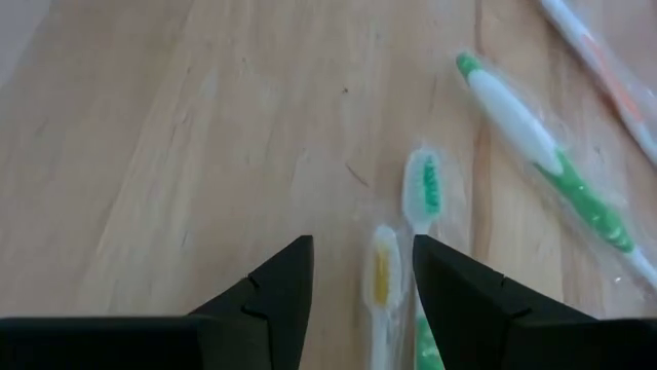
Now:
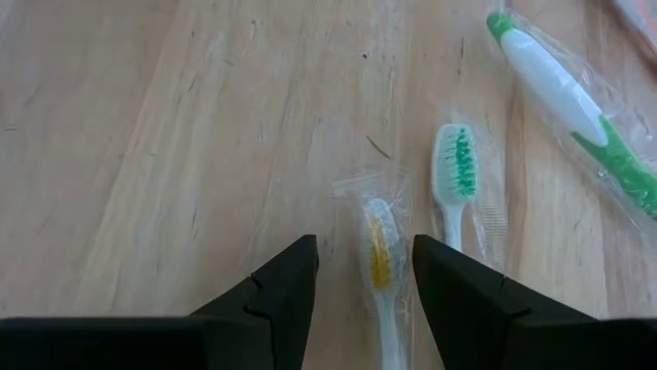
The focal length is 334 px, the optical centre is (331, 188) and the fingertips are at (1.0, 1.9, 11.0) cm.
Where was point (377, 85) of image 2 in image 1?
[356, 118]
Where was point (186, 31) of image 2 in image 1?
[182, 68]
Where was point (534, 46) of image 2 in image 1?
[497, 86]
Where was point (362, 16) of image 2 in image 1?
[344, 55]
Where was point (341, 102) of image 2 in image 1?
[323, 133]
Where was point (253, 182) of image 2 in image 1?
[239, 204]
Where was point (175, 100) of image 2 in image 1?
[170, 132]
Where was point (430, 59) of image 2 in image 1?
[405, 93]
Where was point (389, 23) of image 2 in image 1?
[368, 60]
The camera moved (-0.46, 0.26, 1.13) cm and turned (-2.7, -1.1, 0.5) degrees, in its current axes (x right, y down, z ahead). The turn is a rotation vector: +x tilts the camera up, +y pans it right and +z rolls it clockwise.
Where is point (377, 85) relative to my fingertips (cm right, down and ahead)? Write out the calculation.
Match in image 1: (356, 118)
Lens distortion: small
Corrected for the turn = (356, 118) rotated by (2.7, 1.1, -0.5) degrees = (362, 101)
Shift in y = 101 - 85 = 16 px
Pixels from centre = 101 - 188 = -87 px
Depth = (focal length * move down - pixels from centre * move ahead) / shift = (334 * 0.26 - (-87) * 1.13) / 16 = (86.84 - (-98.31)) / 16 = 185.15 / 16 = 11.6 cm
Right of the camera = (x - centre x) * depth / focal length = (377 - 331) * 11.6 / 334 = 1.6 cm
Down from the camera = (y - centre y) * depth / focal length = (85 - 188) * 11.6 / 334 = -3.6 cm
From the fingertips = (right, down, depth) - fingertips = (1.6, -3.6, 11.6) - (1.0, 1.9, 11.0) = (0.6, -5.5, 0.6) cm
If I closed now, would that point be between the fingertips? no
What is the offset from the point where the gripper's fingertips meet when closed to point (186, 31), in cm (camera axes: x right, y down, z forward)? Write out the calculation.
Match in image 1: (182, 68)
Lens distortion: small
Corrected for the turn = (182, 68) rotated by (2.7, 1.1, -0.5) degrees = (186, 52)
Shift in y = 52 - 31 = 21 px
Pixels from centre = 52 - 188 = -136 px
Depth = (focal length * move down - pixels from centre * move ahead) / shift = (334 * 0.26 - (-136) * 1.13) / 21 = (86.84 - (-153.68)) / 21 = 240.52 / 21 = 11.5 cm
Right of the camera = (x - centre x) * depth / focal length = (186 - 331) * 11.5 / 334 = -5.0 cm
Down from the camera = (y - centre y) * depth / focal length = (31 - 188) * 11.5 / 334 = -5.4 cm
From the fingertips = (right, down, depth) - fingertips = (-5.0, -5.4, 11.5) - (1.0, 1.9, 11.0) = (-6.0, -7.3, 0.5) cm
If I closed now, would that point be between the fingertips? no
